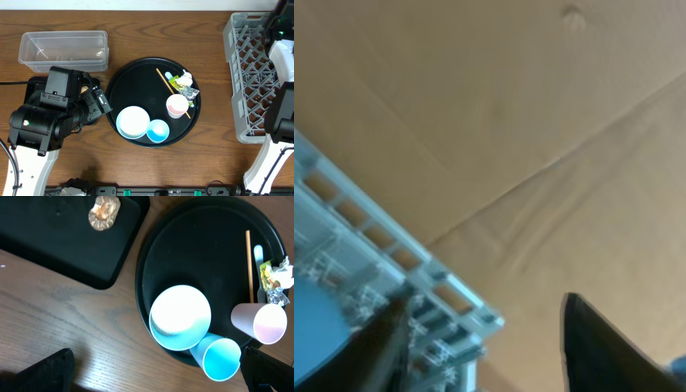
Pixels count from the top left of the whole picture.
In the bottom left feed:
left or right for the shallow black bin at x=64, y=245 left
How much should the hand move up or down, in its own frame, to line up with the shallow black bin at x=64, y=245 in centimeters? up 1.4 centimeters
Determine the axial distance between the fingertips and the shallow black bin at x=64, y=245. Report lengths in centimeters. 24.1 centimeters
